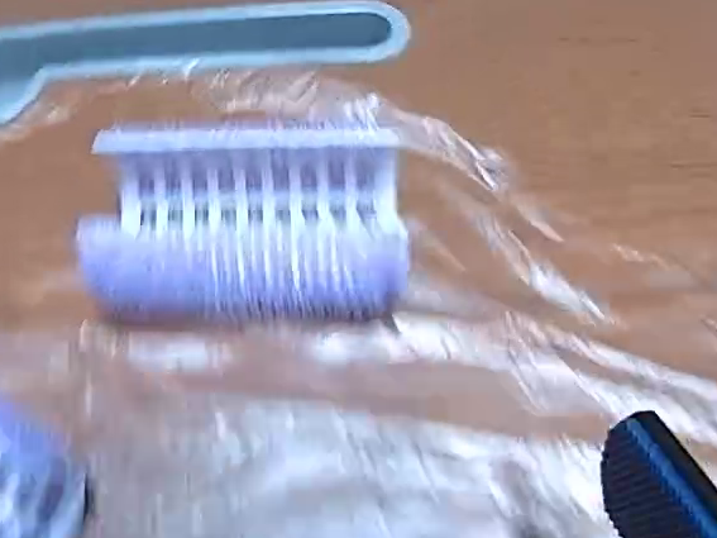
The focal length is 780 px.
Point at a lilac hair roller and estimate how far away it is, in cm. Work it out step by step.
Location: (238, 224)
Opposite edges: (78, 226), (401, 222)
Span in pixels = √((401 - 78)² + (226 - 222)²) = 323 px
Actual span ≈ 6.7 cm
Depth = focal length · actual span / span in pixels = 780 · 6.7 / 323 = 16.2 cm
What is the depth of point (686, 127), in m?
0.204
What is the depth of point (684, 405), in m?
0.157
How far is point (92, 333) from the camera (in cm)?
18.1
